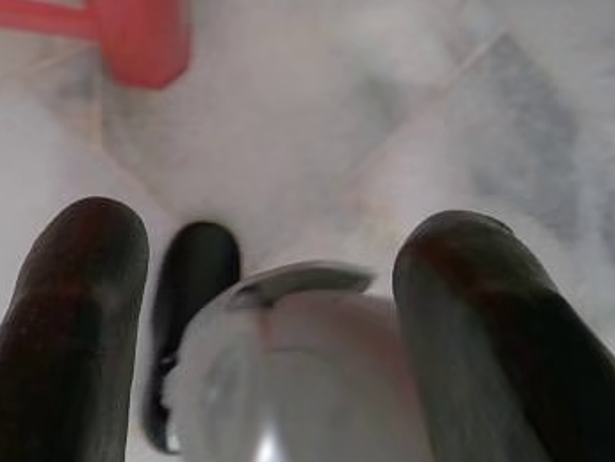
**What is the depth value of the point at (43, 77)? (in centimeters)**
Approximately 60.4 cm

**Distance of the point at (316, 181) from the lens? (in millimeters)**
Approximately 659 mm

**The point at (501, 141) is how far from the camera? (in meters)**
Approximately 0.699 m

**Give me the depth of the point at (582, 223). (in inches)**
Approximately 28.2 in

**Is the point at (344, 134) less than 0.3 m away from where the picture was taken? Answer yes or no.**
No

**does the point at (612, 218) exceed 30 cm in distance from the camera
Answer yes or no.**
Yes

